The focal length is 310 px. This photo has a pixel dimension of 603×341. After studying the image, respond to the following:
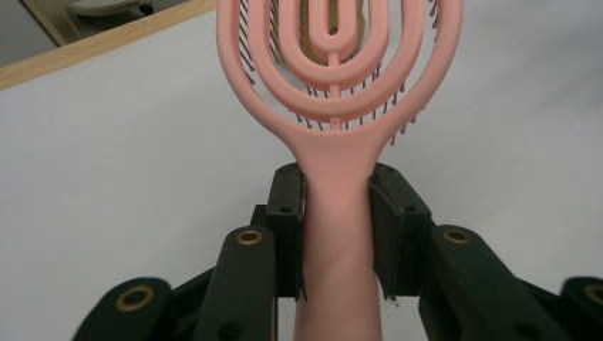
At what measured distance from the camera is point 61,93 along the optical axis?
0.30m

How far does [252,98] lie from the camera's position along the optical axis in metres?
0.09

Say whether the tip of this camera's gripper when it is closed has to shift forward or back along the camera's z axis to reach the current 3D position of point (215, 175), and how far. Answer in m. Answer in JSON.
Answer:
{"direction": "forward", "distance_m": 0.108}

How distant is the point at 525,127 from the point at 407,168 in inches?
3.82

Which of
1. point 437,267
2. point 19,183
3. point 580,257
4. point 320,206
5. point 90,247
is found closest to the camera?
point 437,267

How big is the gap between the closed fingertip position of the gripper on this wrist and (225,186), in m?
0.12

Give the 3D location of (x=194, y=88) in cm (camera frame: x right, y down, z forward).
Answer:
(-9.9, -7.5, 28.2)

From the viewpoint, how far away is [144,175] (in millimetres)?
227

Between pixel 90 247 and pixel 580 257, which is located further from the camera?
pixel 90 247

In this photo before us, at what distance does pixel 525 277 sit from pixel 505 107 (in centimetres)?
13.5

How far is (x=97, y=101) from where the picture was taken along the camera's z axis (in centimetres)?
28.3

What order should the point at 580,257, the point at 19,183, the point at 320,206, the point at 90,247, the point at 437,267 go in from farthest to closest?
the point at 19,183 > the point at 90,247 > the point at 580,257 > the point at 320,206 > the point at 437,267

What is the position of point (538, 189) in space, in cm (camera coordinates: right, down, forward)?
(15.0, 1.2, 19.4)

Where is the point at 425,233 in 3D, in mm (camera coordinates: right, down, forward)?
(27, 14, 68)

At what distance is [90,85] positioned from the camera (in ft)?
0.98

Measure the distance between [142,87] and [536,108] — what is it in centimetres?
33.6

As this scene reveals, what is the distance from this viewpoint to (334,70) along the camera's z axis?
0.264 ft

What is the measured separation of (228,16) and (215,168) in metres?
0.15

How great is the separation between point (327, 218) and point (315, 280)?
0.02 meters

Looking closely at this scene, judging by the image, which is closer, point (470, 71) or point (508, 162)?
point (508, 162)

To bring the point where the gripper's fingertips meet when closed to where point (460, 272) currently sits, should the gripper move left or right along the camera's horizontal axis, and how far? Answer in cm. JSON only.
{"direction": "right", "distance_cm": 1.9}

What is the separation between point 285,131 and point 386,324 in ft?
0.41

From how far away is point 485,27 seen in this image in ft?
0.99

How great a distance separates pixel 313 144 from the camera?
8.2cm

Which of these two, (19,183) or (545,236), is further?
(19,183)

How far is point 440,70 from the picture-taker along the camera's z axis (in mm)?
80

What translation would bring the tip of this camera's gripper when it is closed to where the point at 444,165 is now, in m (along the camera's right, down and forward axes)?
(0.088, -0.011, 0.097)
